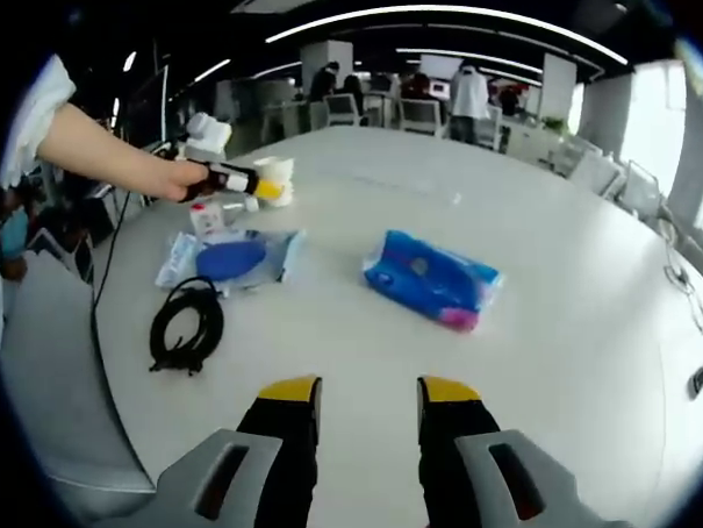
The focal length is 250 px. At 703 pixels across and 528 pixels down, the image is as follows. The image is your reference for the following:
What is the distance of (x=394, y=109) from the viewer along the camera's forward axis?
124.30 inches

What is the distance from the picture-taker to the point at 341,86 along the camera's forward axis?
2697 millimetres

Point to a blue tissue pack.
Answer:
(435, 280)

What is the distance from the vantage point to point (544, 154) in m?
2.010

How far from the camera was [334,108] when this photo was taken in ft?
8.913

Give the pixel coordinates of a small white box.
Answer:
(207, 215)

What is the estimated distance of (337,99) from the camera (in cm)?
258.8

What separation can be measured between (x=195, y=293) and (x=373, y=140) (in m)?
0.802

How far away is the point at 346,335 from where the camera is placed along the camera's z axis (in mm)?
221

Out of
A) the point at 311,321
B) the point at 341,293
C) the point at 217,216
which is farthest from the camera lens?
the point at 217,216

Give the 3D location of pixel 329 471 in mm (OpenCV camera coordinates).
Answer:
(-18, 147, 129)

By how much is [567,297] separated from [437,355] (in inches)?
8.54

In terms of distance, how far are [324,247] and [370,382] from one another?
192mm

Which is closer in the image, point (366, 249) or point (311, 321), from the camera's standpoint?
point (311, 321)

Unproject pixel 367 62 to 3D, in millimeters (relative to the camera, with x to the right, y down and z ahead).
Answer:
(202, -3233, 2952)

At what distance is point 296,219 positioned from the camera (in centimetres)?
38.8

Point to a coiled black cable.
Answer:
[187,322]

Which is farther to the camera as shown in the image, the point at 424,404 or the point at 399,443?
the point at 399,443

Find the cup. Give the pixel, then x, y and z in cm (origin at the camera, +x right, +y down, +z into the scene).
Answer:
(277, 179), at (-12.7, -14.3, 38.9)

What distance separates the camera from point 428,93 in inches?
82.47

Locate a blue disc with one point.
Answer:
(230, 261)

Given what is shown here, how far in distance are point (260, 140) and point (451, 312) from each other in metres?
4.993
